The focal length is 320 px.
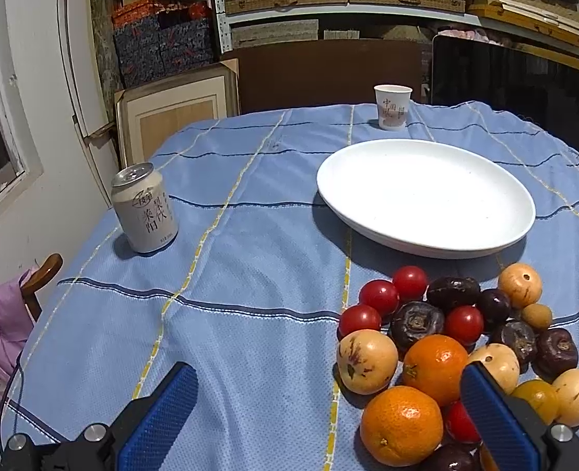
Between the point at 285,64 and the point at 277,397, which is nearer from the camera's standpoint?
the point at 277,397

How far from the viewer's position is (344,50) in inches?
49.10

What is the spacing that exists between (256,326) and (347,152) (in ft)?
0.884

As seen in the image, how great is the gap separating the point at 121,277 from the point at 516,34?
1.803 metres

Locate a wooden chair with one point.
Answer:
(44, 274)

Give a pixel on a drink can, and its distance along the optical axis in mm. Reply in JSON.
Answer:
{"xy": [145, 213], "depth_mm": 322}

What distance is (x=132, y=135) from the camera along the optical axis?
1.430m

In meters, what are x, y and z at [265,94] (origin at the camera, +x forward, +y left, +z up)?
(1.370, 0.122, 0.643)

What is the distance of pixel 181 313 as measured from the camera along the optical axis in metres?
0.266

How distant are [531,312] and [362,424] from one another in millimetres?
165

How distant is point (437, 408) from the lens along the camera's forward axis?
0.141 metres

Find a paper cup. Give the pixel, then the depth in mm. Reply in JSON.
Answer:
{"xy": [391, 106], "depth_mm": 551}

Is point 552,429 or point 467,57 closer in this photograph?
point 552,429

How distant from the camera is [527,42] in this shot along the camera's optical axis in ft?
3.522

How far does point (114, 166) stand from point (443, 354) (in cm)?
174.8

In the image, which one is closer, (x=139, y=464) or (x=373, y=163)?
(x=139, y=464)

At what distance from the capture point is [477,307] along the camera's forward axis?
0.211 metres

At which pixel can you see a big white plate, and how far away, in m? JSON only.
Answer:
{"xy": [437, 244], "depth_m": 0.244}

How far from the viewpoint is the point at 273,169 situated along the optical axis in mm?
476

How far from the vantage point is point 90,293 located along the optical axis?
0.301 meters

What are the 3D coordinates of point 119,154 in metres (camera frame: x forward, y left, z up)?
(1.543, 0.931, 0.458)
